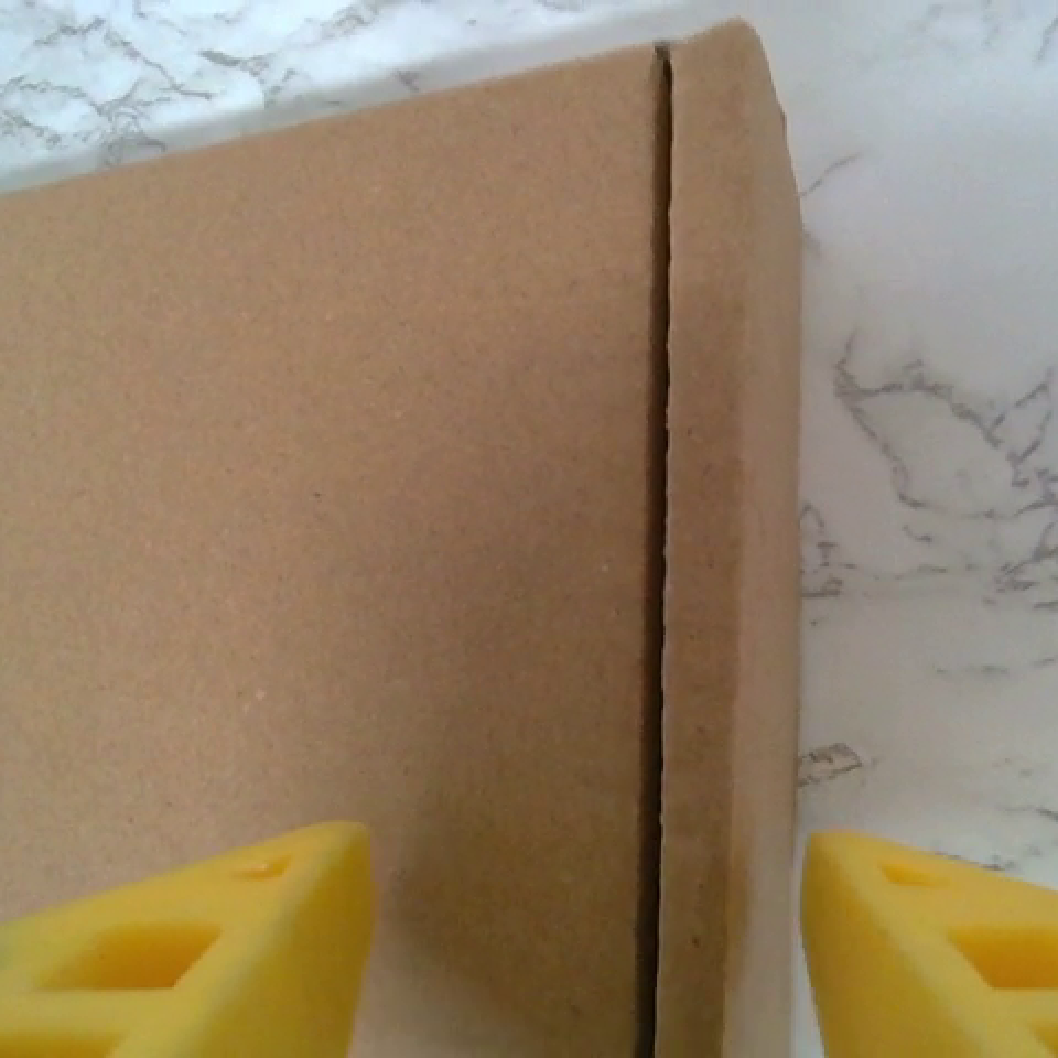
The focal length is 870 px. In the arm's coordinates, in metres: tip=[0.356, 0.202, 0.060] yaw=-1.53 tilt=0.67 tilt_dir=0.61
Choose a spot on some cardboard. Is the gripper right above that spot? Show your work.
Cardboard: pixel (340, 474)
Spot straight below the gripper: (587, 871)
Offset right in the image ~ -0.029 m
Offset up in the image ~ 0.044 m
Image right, in the arm's axes = (cos(yaw), sin(yaw)) = (cos(-1.53), sin(-1.53)) = (0.041, -0.999)
Image up, in the arm's axes = (-sin(yaw), cos(yaw)) = (0.999, 0.041)
Move = offset right * image right + offset up * image up = -0.029 * (0.041, -0.999) + 0.044 * (0.999, 0.041) = (0.043, 0.031) m
Goal = tip + move = (0.356, 0.202) + (0.043, 0.031) = (0.399, 0.233) m
Distance to move = sqrt(0.043**2 + 0.031**2) = 0.053 m
Lined up (within 0.02 m)? 0.053 >= 0.02, so no
